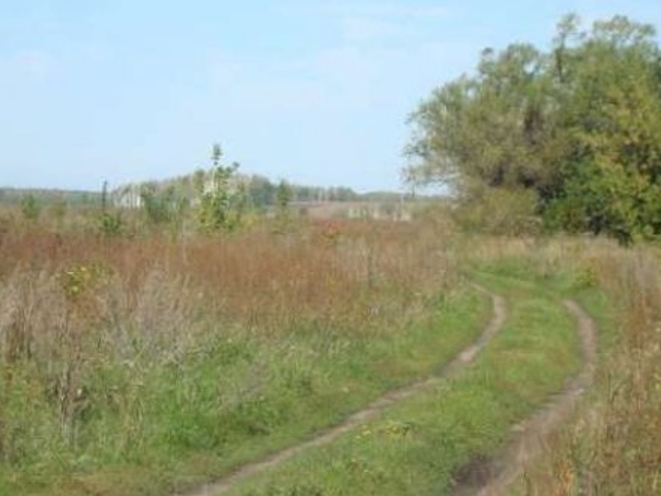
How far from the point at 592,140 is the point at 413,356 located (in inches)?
1087

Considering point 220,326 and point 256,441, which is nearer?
point 256,441

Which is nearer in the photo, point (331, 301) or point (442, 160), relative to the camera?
point (331, 301)

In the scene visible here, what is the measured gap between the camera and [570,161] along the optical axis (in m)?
61.9

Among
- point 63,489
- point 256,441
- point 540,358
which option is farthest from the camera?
point 540,358

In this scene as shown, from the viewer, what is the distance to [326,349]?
1823 centimetres

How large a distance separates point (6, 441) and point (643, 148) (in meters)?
35.1

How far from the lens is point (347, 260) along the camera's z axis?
25.0 meters

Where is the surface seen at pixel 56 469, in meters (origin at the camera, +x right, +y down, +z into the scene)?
(-2.40, 1.94, 10.74)

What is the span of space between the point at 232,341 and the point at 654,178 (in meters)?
29.4

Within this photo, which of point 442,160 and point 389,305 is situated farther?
point 442,160

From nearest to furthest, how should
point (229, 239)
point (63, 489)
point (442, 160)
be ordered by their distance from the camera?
1. point (63, 489)
2. point (229, 239)
3. point (442, 160)

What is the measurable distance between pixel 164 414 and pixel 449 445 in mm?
3076

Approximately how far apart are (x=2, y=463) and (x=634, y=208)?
35358mm

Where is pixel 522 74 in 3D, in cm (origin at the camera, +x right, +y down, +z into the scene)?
(1066, -966, 6754)

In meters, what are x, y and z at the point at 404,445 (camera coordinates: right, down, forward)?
(0.76, 2.01, 12.41)

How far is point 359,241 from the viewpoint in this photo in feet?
97.2

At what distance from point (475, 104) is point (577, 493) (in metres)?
57.6

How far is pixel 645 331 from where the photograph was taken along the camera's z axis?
1462 centimetres

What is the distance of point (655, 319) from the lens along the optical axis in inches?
643

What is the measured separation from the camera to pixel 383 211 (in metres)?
72.9

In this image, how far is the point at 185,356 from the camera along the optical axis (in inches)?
615

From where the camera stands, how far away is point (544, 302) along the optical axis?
32.2m
